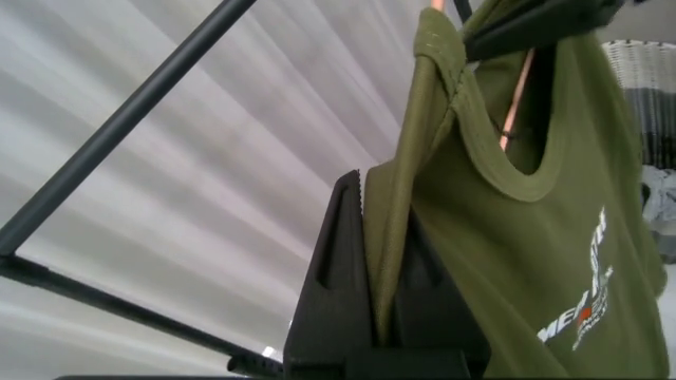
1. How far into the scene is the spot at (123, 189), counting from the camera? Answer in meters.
approximately 0.97 m
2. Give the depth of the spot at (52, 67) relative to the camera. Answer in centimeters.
approximately 78 cm
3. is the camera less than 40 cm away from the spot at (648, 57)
no
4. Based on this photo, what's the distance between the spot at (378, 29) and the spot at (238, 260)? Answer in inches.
approximately 38 in
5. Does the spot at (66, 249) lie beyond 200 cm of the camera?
no
